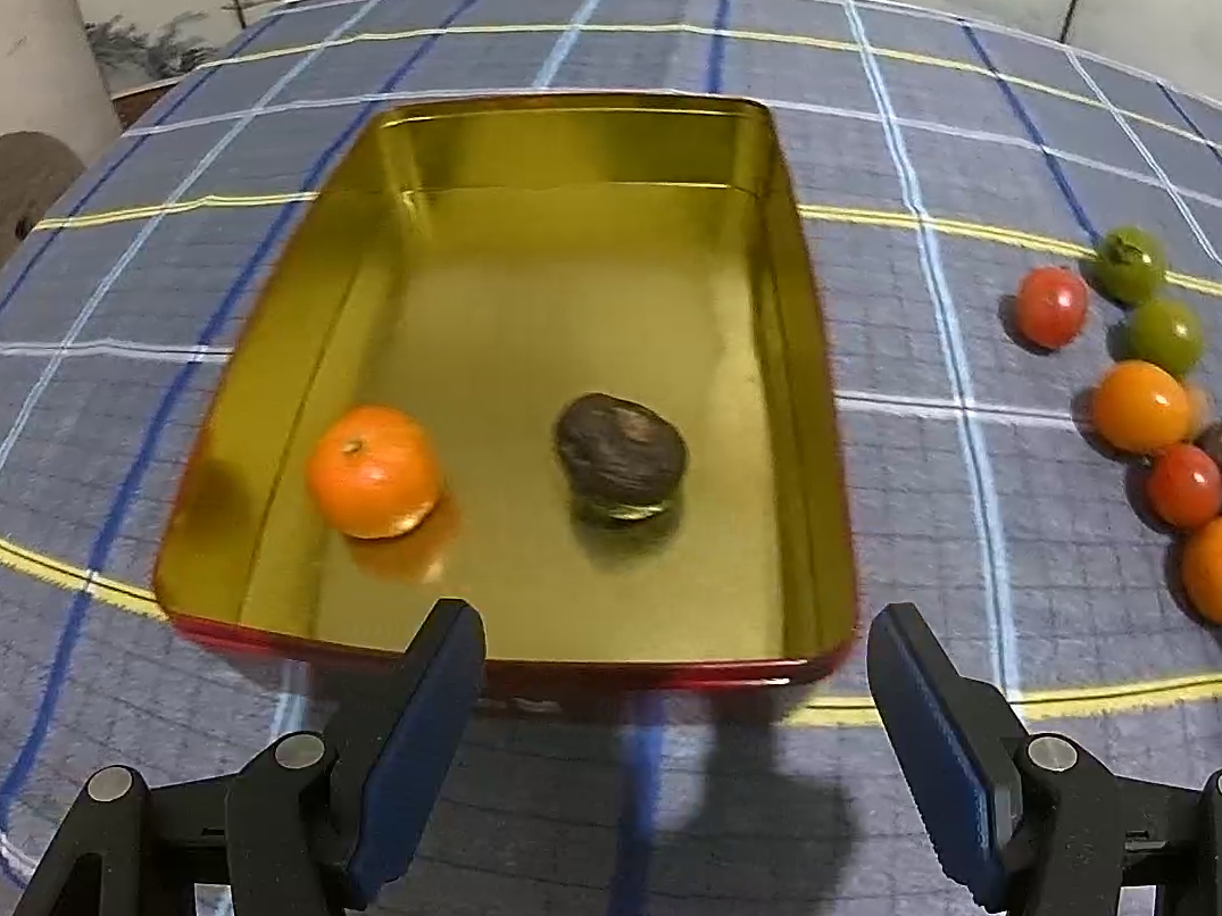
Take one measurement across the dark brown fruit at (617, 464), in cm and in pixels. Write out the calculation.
True span ~ 3.7 cm
Edge pixels: (553, 451), (683, 478)
Span in the image = sqrt((683 - 553)**2 + (478 - 451)**2) = 133 px
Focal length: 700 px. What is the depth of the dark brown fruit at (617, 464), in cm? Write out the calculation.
Distance from the camera = focal length * true span / span in the image = 700 * 3.7 / 133 = 19.5 cm
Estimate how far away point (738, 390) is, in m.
0.243
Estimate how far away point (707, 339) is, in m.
0.256
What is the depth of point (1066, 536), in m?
0.210
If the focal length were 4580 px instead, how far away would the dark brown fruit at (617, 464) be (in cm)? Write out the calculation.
Distance from the camera = focal length * true span / span in the image = 4580 * 3.7 / 133 = 127.4 cm
